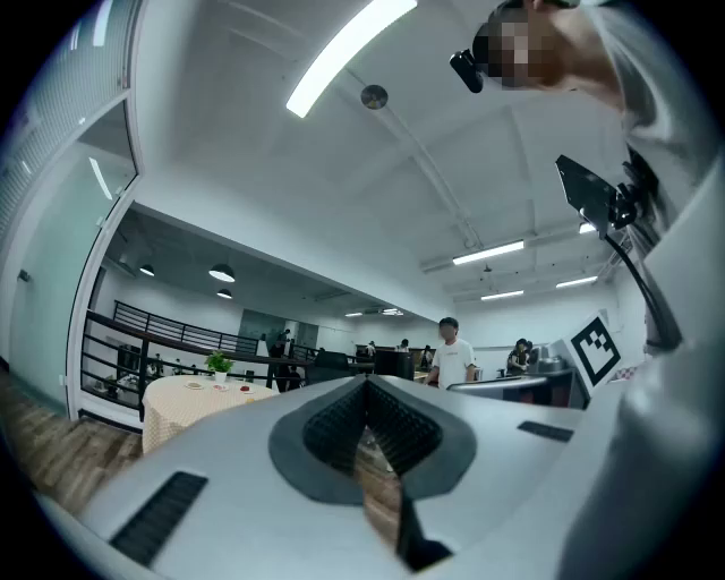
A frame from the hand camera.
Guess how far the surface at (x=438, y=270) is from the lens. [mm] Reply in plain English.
The surface at (x=438, y=270) lies at roughly 4400 millimeters from the camera.
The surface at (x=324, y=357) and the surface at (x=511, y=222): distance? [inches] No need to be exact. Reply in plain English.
The surface at (x=511, y=222) lies at a distance from the surface at (x=324, y=357) of about 173 inches.
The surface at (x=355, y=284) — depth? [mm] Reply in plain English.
The z-distance from the camera to the surface at (x=355, y=284) is 2783 millimeters.
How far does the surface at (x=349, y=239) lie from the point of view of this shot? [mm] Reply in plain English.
The z-distance from the camera to the surface at (x=349, y=239) is 2909 millimeters.
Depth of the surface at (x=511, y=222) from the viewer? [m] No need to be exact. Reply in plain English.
Looking through the camera, the surface at (x=511, y=222) is about 2.85 meters away.
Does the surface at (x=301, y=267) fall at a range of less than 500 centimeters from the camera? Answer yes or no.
Yes
